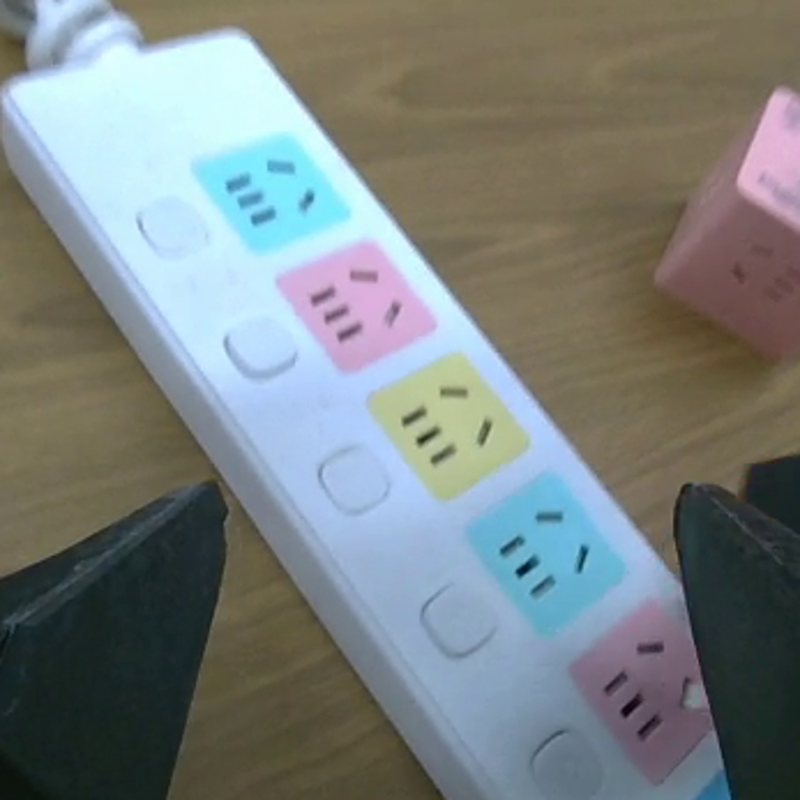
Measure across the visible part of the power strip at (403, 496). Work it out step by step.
True size ≈ 7.9 cm
Edge pixels: (292, 575), (537, 403)
Size in pixels = √((537 − 292)² + (575 − 403)²) = 299 px
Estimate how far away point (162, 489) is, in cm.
23.2
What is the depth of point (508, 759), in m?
0.200
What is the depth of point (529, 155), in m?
0.343
